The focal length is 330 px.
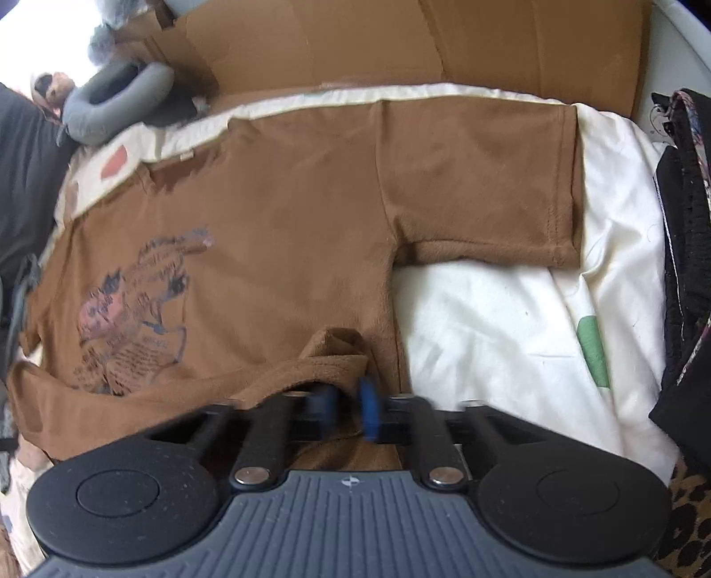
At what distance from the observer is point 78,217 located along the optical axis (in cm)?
42.6

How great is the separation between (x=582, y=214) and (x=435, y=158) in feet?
0.403

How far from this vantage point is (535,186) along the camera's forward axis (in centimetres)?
20.1

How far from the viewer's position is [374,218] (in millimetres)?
228

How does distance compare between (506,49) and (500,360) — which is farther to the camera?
(506,49)

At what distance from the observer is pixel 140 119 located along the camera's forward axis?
47.5cm

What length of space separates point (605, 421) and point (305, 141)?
34.3 cm

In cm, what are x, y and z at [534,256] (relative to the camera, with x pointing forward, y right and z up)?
(17.8, 10.9, 2.6)

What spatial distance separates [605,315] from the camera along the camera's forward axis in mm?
152

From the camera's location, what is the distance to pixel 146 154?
0.437m

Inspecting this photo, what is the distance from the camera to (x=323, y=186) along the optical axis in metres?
0.265

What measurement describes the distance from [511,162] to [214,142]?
36.8 centimetres

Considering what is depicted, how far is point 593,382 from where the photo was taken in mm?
134

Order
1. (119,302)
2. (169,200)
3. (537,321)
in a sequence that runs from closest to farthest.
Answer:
1. (537,321)
2. (119,302)
3. (169,200)

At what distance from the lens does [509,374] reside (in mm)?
161

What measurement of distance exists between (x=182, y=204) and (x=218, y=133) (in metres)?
0.153

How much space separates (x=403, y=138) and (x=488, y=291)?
0.165m

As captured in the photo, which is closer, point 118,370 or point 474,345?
point 474,345

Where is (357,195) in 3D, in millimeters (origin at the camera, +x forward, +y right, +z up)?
(247, 2, 81)

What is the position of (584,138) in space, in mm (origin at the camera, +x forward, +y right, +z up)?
(205, 196, 138)

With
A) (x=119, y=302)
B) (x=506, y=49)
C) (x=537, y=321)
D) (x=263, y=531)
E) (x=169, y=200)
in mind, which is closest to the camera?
(x=263, y=531)

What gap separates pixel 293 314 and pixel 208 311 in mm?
79

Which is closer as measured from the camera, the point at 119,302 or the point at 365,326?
the point at 365,326
